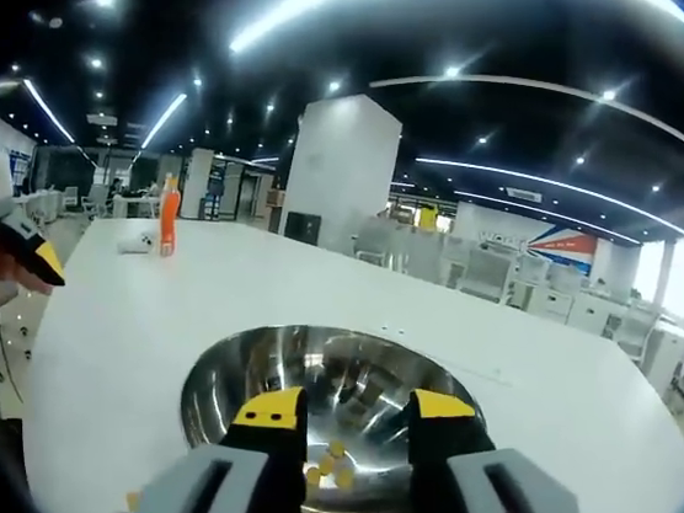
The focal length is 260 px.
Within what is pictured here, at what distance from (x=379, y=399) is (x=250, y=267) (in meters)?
0.65

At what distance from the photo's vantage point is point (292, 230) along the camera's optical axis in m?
3.08

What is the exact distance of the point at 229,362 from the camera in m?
0.17

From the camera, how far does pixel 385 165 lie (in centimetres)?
352.9

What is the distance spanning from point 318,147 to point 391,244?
5.872ft

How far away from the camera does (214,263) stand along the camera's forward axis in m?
0.71

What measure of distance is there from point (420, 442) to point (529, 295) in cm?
233.9

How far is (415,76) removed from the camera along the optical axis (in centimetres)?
239.7

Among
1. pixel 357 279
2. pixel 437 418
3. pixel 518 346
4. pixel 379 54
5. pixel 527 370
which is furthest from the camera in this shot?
pixel 379 54

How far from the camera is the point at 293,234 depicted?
10.056ft

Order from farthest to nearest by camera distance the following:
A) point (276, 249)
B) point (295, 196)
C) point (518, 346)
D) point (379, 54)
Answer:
point (295, 196), point (379, 54), point (276, 249), point (518, 346)

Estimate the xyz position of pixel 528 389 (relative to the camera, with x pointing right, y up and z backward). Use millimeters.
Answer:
(297, -212, -296)

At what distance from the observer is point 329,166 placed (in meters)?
3.15

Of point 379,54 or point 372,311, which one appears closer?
point 372,311

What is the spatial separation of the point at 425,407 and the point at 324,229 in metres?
3.12

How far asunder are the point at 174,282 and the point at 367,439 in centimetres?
53.0

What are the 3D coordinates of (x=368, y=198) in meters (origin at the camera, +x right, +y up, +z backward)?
(0.348, 0.775, -3.402)

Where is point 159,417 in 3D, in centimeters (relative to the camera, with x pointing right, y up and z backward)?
(-17.6, -14.8, -16.3)

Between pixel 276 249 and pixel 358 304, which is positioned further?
pixel 276 249

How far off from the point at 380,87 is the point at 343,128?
78.6cm

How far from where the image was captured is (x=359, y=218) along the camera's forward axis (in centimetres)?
334.9

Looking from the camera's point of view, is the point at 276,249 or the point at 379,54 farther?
the point at 379,54

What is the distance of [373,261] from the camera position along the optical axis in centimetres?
236.0
